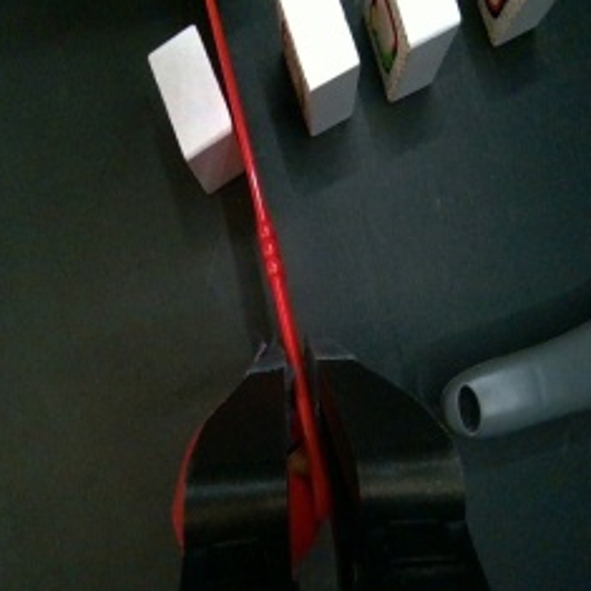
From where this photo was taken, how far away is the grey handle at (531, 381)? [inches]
About 5.8 in.
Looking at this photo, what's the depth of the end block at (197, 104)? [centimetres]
The end block at (197, 104) sits about 14.3 cm away.
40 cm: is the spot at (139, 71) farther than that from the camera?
no
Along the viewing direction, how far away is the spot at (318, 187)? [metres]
0.181 m from the camera.
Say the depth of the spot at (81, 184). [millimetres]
Maybe 183 mm.
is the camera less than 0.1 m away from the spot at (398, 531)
yes
